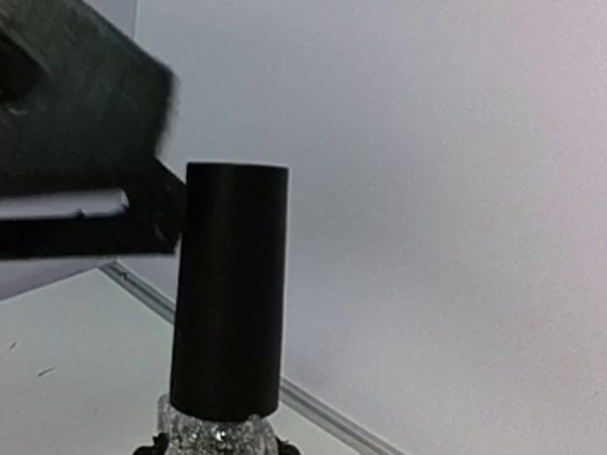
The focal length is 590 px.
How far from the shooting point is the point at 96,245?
5.15 inches

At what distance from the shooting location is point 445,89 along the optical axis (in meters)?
0.52

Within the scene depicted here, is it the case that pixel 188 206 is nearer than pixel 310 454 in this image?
Yes

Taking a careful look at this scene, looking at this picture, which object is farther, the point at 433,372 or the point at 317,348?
the point at 317,348

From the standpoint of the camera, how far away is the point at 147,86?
0.219ft

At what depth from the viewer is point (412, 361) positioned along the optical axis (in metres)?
0.61

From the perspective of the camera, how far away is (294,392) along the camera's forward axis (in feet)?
2.31

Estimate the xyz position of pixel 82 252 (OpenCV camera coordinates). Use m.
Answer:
(-0.051, 0.006, 0.130)

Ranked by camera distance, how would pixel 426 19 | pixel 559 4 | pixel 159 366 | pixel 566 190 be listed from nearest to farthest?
pixel 559 4, pixel 566 190, pixel 426 19, pixel 159 366

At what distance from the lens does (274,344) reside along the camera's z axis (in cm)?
8.3

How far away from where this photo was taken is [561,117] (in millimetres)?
466

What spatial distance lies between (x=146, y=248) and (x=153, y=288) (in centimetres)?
73.2

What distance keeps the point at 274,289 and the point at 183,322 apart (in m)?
0.01

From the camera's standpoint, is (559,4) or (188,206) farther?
(559,4)

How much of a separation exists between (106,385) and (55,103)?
0.63 metres

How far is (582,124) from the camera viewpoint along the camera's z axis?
1.499ft

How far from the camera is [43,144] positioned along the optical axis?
62mm

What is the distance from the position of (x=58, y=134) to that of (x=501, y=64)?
1.592ft

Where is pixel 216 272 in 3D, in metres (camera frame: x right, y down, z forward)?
(-0.012, 0.006, 0.079)

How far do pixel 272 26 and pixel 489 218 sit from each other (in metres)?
0.30

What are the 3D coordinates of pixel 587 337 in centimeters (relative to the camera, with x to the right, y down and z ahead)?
(26.1, 10.4, 49.6)

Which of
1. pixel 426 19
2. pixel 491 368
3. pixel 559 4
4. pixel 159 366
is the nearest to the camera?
pixel 559 4

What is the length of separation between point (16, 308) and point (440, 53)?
0.60 meters
